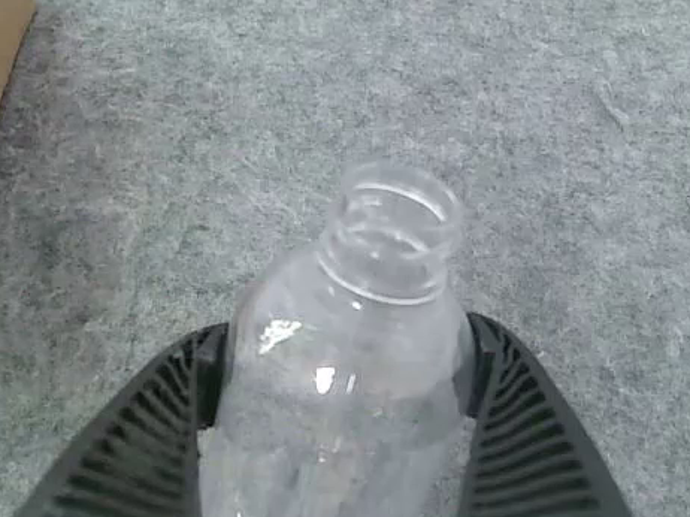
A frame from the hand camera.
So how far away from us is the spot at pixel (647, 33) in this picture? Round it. 37cm.
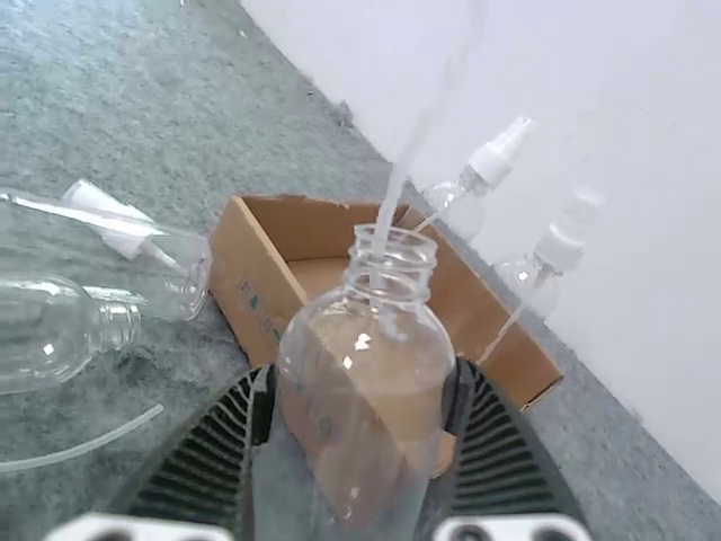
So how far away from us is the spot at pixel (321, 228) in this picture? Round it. 32cm.
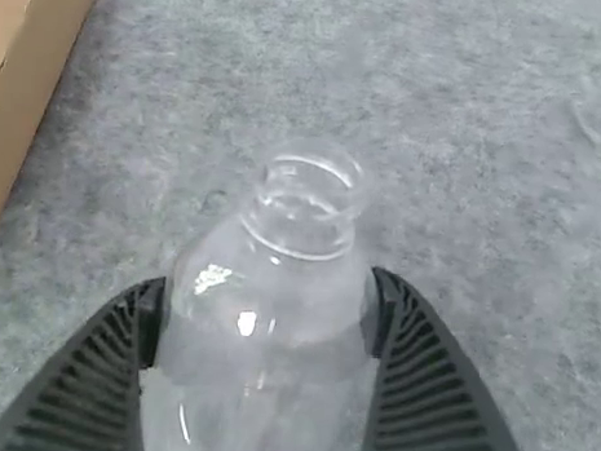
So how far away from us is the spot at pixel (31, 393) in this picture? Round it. 9cm.
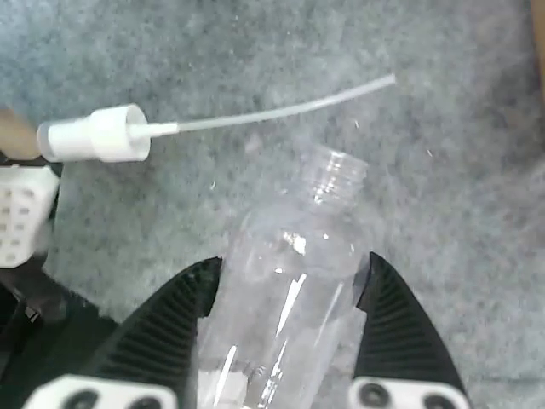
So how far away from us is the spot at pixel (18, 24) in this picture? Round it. 15cm.
